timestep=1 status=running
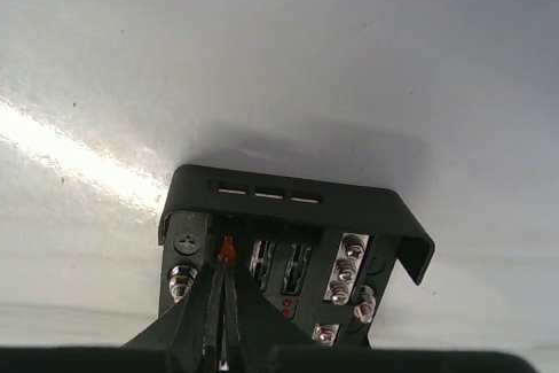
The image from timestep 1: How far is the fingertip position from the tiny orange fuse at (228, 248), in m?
0.009

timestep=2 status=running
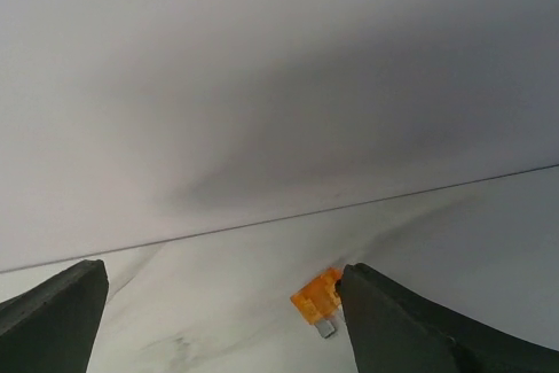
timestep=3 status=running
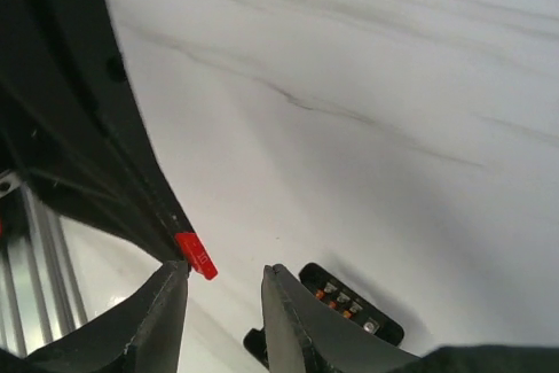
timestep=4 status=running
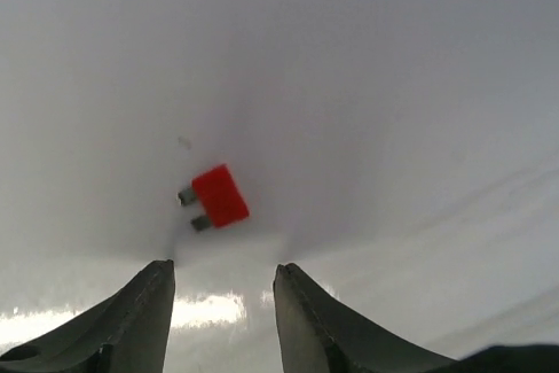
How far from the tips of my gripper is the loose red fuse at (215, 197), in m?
0.024

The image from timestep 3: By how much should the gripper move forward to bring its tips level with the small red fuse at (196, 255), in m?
0.019

